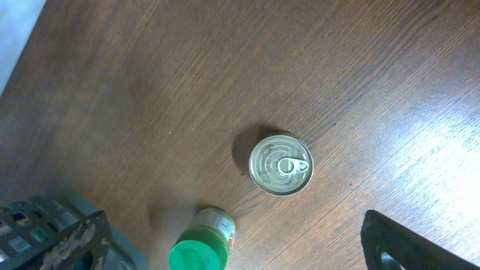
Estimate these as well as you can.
**Question:** How far left/right must the TCP travel to sit in line with the green-lidded jar located at (x=200, y=250)? Answer in m. Roughly is fine.
**Answer:** 0.04 meters to the left

**Question:** Estimate how much forward motion is left before the fingertips come level with the green-lidded jar located at (x=200, y=250). Answer in m. Roughly is fine.
**Answer:** 0.12 meters

**Question:** Along the approach vector, what's the offset from the TCP to the tin can located at (x=280, y=165)? Answer in m. Roughly is fine.
**Answer:** 0.18 meters

**Question:** Can you confirm the tin can located at (x=280, y=165) lies to the right of the end effector? (Y/N)
**Answer:** Y

